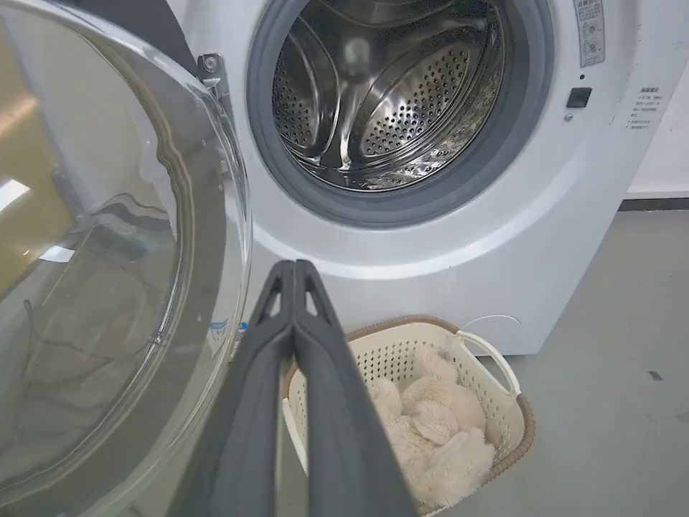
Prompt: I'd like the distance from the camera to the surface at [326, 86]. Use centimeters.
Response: 72.6 centimeters.

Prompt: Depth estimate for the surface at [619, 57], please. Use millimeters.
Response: 385 millimeters.

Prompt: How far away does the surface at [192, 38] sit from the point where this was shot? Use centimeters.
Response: 33.8 centimeters.

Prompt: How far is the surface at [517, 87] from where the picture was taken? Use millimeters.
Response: 415 millimeters.

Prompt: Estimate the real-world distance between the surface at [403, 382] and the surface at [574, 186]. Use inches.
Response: 15.2 inches.

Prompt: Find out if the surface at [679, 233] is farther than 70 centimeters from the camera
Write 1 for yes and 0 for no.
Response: 1

